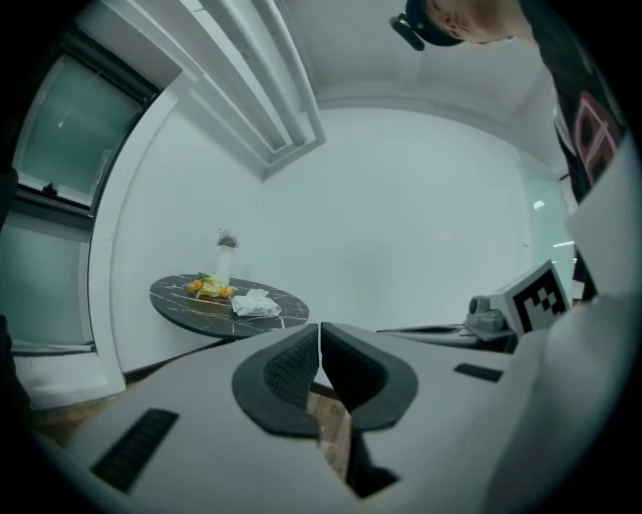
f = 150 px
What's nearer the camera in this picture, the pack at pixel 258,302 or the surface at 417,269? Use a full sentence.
Out of the pack at pixel 258,302 and the surface at 417,269, closest to the camera is the pack at pixel 258,302.
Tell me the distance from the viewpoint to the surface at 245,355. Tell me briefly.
The surface at 245,355 is at a depth of 2.4 inches.
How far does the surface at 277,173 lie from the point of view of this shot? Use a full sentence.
Along the camera's viewing axis, the surface at 277,173 is 48.7 inches out.
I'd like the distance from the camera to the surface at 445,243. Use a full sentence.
In this image, the depth of the surface at 445,243 is roughly 31.3 inches.
